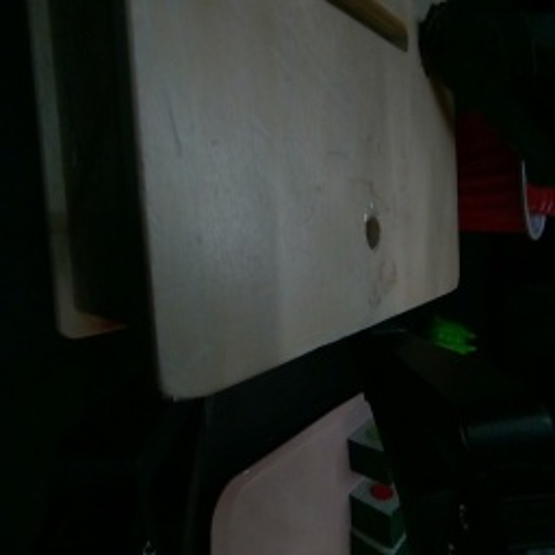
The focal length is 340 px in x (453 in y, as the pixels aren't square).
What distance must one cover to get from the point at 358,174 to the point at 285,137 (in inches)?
1.12

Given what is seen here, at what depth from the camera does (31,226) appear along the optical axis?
12.9 centimetres

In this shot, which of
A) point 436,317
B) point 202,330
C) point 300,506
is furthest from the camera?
point 436,317

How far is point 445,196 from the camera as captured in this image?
0.449 feet

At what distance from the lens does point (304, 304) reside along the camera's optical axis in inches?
3.17

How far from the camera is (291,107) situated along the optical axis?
0.08 metres

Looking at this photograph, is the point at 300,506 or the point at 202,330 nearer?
the point at 202,330

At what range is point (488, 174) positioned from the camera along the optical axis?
0.25 m

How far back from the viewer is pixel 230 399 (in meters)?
0.19

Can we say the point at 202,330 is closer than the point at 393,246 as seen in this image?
Yes

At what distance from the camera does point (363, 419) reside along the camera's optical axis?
0.901ft

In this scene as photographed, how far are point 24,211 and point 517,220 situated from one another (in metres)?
0.30

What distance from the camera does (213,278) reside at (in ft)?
0.21

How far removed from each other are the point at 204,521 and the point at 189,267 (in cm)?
15.3

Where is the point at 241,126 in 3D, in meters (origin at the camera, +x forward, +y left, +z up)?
(0.069, 0.007, 0.024)

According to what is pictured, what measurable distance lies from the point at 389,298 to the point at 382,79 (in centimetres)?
5.1

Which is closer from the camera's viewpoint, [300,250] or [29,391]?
[300,250]

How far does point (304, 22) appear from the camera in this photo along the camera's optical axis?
0.08 m

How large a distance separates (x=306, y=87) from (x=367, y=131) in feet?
0.09

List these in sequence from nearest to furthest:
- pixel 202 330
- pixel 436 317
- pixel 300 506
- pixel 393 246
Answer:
pixel 202 330
pixel 393 246
pixel 300 506
pixel 436 317

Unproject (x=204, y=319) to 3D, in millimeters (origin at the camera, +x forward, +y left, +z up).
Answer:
(63, 14, -5)

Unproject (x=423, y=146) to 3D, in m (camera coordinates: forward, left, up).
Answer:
(0.124, -0.053, 0.037)

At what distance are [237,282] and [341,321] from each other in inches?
1.34
